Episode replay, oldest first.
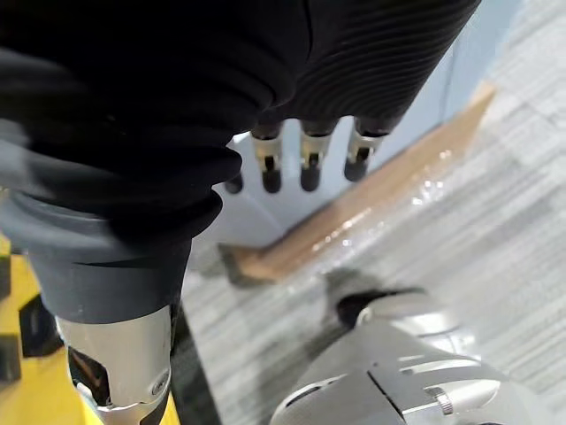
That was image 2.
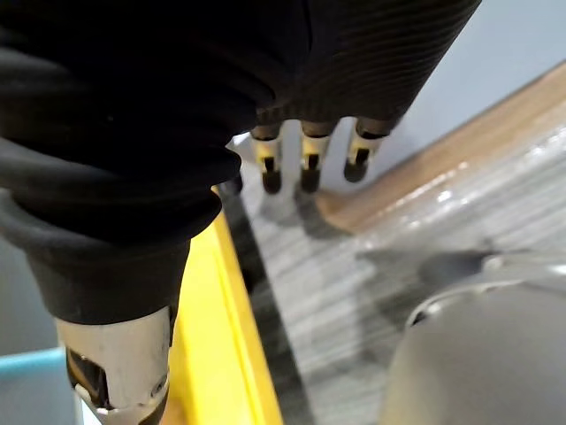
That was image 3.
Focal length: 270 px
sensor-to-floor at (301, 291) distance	0.662m
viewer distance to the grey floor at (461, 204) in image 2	0.528m
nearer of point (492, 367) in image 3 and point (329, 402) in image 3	point (492, 367) in image 3
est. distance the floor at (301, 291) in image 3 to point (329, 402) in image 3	0.242m
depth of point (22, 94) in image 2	0.040m
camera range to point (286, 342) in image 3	0.661m
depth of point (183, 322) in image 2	0.702m
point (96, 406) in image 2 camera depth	0.076m
